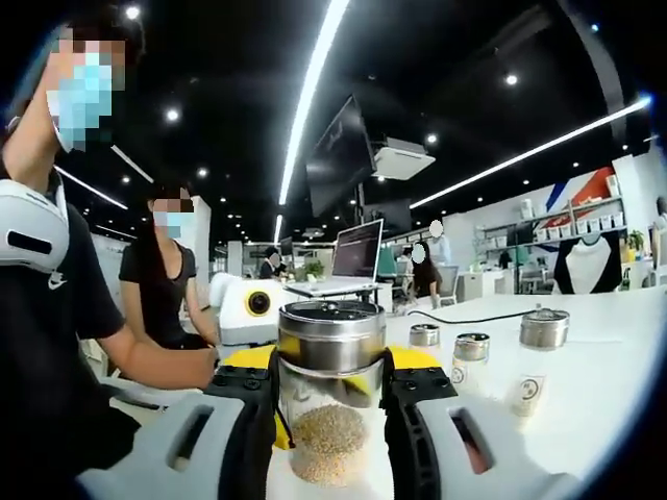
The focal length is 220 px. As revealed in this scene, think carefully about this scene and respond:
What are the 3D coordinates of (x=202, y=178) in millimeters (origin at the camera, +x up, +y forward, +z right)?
(1531, 3970, -2758)

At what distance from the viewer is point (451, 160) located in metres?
3.520

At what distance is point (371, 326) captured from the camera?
90 millimetres

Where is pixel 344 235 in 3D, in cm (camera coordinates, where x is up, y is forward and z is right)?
(6.7, 104.2, 6.1)

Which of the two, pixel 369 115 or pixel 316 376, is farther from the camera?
pixel 369 115

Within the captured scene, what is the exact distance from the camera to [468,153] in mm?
3181

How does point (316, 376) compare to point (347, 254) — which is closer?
point (316, 376)

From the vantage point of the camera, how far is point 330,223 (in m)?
6.277

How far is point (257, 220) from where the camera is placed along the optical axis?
6307 mm

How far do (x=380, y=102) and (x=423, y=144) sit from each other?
122.1 cm

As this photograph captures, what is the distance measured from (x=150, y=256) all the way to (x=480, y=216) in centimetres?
626.4

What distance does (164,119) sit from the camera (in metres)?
2.041

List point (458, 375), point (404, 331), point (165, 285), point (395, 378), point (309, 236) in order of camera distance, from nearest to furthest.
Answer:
point (395, 378), point (458, 375), point (404, 331), point (165, 285), point (309, 236)

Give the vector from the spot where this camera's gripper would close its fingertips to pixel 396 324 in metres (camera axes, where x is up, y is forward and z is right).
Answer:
(-0.173, 0.500, 0.188)

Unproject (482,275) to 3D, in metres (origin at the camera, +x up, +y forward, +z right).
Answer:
(-0.377, 2.690, 2.220)

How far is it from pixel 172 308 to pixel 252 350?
2.678 ft

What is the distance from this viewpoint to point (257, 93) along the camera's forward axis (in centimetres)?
208.9

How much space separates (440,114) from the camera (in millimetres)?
2382

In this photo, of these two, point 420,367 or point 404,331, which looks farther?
point 404,331

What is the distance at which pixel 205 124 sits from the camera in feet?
8.079

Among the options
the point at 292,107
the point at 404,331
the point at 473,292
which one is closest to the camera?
the point at 404,331

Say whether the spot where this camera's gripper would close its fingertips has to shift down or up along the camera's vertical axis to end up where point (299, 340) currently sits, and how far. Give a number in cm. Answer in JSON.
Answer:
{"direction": "up", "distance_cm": 1.8}

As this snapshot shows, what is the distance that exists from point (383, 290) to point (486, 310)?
5.228 ft

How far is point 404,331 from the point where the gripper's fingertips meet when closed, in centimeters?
48.3

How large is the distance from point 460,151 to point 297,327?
4.268m

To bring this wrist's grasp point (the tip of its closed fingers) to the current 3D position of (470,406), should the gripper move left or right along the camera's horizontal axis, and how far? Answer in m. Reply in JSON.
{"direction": "right", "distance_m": 0.033}

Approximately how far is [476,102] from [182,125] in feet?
13.650
